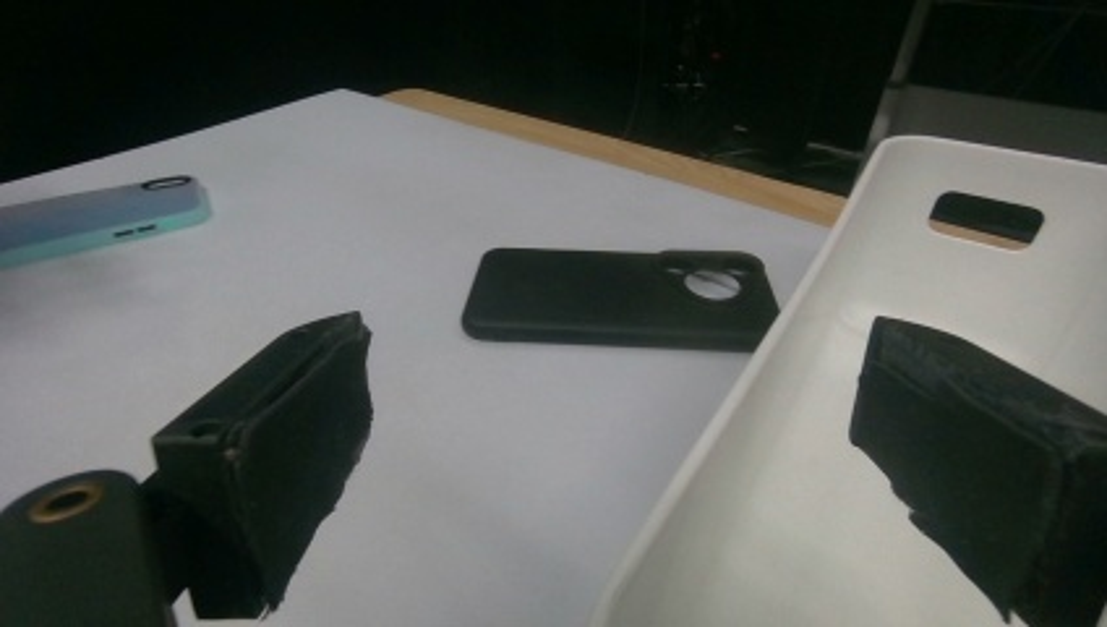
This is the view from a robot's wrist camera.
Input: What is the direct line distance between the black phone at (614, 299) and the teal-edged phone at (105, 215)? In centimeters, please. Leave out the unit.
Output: 35.1
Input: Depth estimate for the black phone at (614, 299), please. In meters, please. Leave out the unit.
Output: 0.299
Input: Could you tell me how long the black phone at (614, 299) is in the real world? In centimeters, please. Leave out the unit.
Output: 16.0
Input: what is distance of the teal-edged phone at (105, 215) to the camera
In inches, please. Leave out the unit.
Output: 15.0
